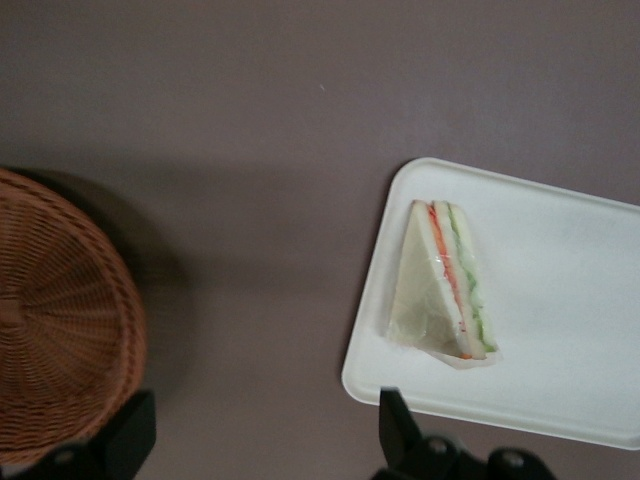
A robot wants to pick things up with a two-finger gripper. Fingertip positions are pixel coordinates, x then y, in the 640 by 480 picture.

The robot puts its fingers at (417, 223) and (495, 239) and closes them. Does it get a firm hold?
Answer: No

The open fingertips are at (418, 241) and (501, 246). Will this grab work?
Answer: No

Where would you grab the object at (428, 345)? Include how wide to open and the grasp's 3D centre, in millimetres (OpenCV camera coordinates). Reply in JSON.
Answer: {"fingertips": [[414, 350], [508, 309]], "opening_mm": 84, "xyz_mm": [115, 71, 321]}

